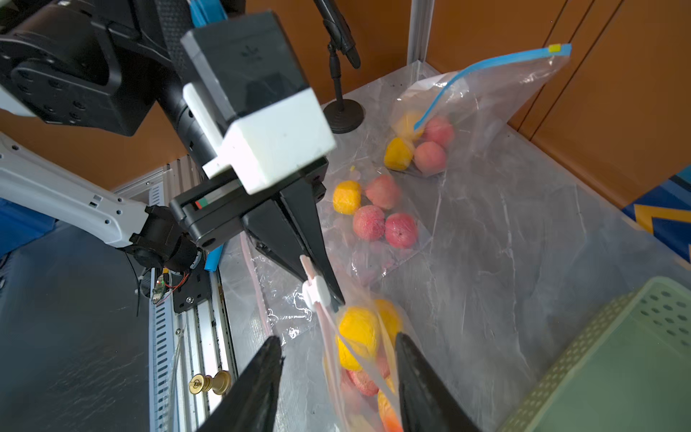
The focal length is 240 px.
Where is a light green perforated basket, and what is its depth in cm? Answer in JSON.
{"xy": [615, 384], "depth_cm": 32.1}
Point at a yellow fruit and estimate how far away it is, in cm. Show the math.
Pixel: (346, 192)
Edges: (333, 197), (360, 197)
Apparent span = 360 − 333 = 27 px
Actual span ≈ 5.6 cm
Depth = focal length × actual span / apparent span = 240 × 5.6 / 27 = 49.8 cm
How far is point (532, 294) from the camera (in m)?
0.39
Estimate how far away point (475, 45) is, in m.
0.59
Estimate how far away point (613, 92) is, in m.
0.40
